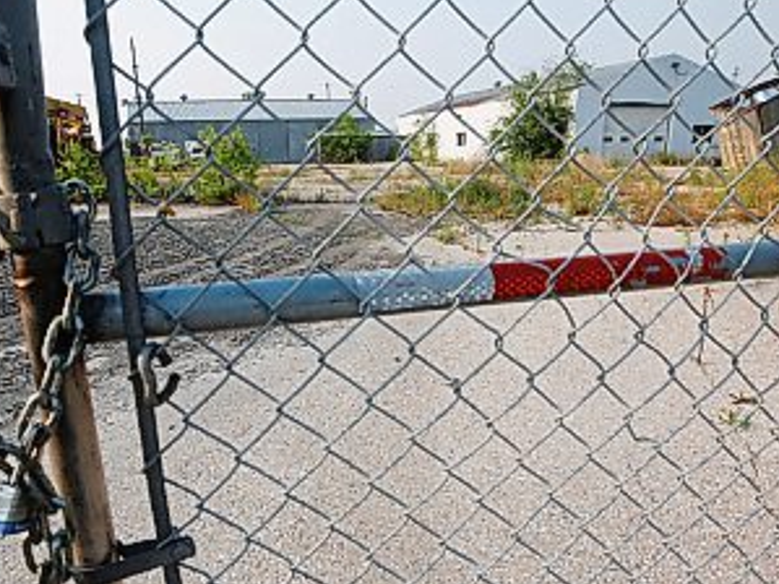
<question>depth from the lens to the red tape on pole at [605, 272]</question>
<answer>0.966 m.</answer>
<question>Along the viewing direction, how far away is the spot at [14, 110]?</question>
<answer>0.710 m.</answer>
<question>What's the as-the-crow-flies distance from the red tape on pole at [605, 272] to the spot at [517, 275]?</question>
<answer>0.116 m.</answer>
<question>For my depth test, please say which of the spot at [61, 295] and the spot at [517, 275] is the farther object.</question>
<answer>The spot at [517, 275].</answer>
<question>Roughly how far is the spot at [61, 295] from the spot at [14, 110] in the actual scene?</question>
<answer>0.161 m.</answer>
